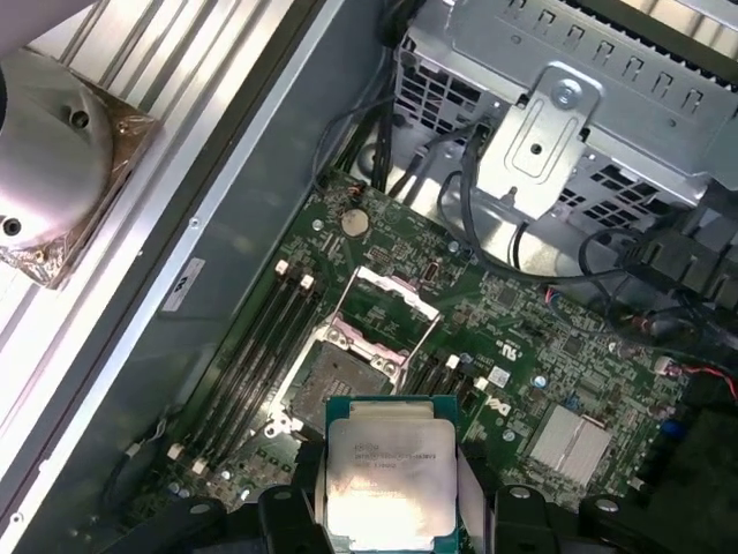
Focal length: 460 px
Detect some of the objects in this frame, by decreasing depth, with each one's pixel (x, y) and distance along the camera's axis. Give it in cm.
- black cable: [345, 161]; 35.6 cm
- black cable: [413, 170]; 35.5 cm
- black cable: [408, 200]; 35.3 cm
- black cable: [382, 166]; 35.0 cm
- black cable: [522, 227]; 33.8 cm
- black cable: [635, 336]; 32.3 cm
- black cable: [363, 107]; 32.1 cm
- black cable: [582, 253]; 32.1 cm
- green motherboard: [557, 405]; 31.9 cm
- black cable: [110, 499]; 28.1 cm
- black cable: [469, 170]; 26.6 cm
- black cable: [701, 315]; 25.6 cm
- metal drive bracket: [528, 162]; 25.6 cm

